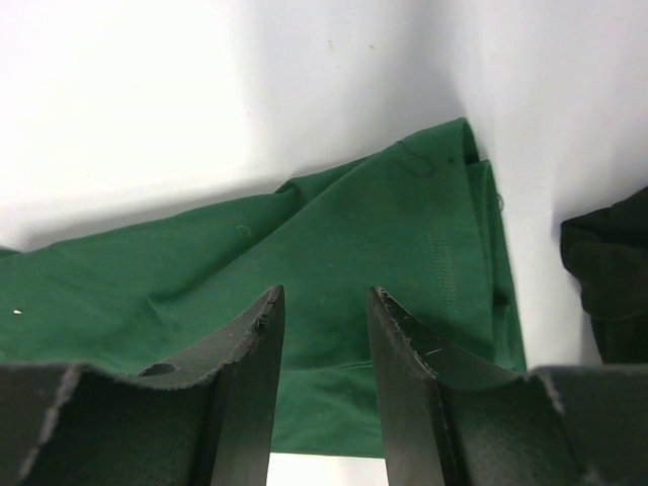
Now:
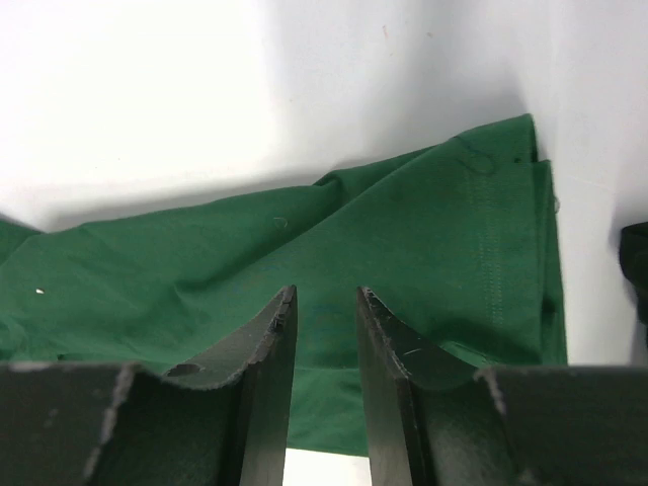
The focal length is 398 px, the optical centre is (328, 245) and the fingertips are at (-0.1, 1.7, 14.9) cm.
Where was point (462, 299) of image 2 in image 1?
[420, 296]
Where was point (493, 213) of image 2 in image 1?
[437, 212]
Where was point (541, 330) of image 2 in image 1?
[493, 322]
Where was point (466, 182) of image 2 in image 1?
[409, 184]
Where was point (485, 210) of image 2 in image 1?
[430, 209]
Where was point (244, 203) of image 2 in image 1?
[209, 213]
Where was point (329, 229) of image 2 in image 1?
[288, 234]
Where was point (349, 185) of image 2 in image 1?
[305, 192]
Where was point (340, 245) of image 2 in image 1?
[300, 250]
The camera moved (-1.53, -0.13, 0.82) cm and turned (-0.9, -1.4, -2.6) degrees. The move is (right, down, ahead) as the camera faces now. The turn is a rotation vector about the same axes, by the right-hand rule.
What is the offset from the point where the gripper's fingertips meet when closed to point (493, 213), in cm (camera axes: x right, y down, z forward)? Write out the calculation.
Same point in image 1: (437, 212)
Lens distortion: small
Without the rotation = (437, 212) rotated by (0.9, 1.4, 2.6) degrees = (449, 211)
Parallax in x = 449 - 493 = -44 px
Pixels from centre = 449 - 328 = 121 px
Depth = (focal length * move right - pixels from centre * move ahead) / parallax = (398 * (-1.53) - 121 * 0.82) / (-44) = (-608.94 - 99.22) / (-44) = -708.16 / (-44) = 16.1 cm
Right of the camera = (x - centre x) * depth / focal length = (493 - 328) * 16.1 / 398 = 6.7 cm
Down from the camera = (y - centre y) * depth / focal length = (213 - 245) * 16.1 / 398 = -1.3 cm
Offset = (right, down, depth) - fingertips = (6.7, -1.3, 16.1) - (-0.1, 1.7, 14.9) = (6.8, -3.0, 1.2) cm
Between the fingers? no
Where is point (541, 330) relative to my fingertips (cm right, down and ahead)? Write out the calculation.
Same point in image 1: (493, 322)
Lens distortion: small
Without the rotation = (493, 322) rotated by (0.9, 1.4, 2.6) degrees = (500, 324)
Parallax in x = 500 - 541 = -41 px
Pixels from centre = 500 - 328 = 172 px
Depth = (focal length * move right - pixels from centre * move ahead) / parallax = (398 * (-1.53) - 172 * 0.82) / (-41) = (-608.94 - 141.04) / (-41) = -749.98 / (-41) = 18.3 cm
Right of the camera = (x - centre x) * depth / focal length = (541 - 328) * 18.3 / 398 = 9.8 cm
Down from the camera = (y - centre y) * depth / focal length = (330 - 245) * 18.3 / 398 = 3.9 cm
Offset = (right, down, depth) - fingertips = (9.8, 3.9, 18.3) - (-0.1, 1.7, 14.9) = (9.9, 2.2, 3.4) cm
Between the fingers? no
